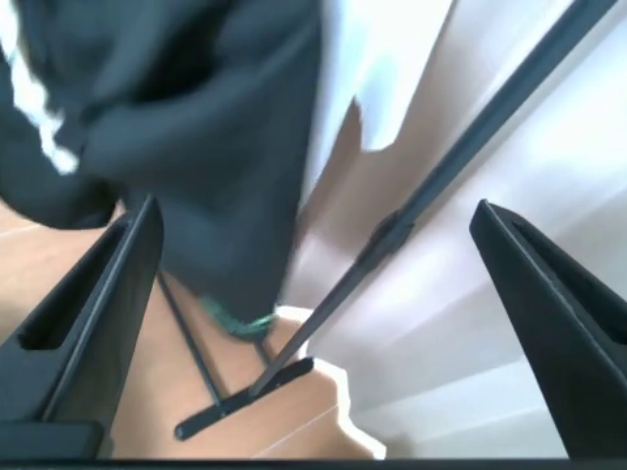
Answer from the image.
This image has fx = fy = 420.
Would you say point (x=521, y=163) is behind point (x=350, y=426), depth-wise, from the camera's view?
No.
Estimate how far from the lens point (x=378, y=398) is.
Approximately 42.7 in.
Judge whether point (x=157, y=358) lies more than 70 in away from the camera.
No.
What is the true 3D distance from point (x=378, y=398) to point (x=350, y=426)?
Approximately 5.7 in.
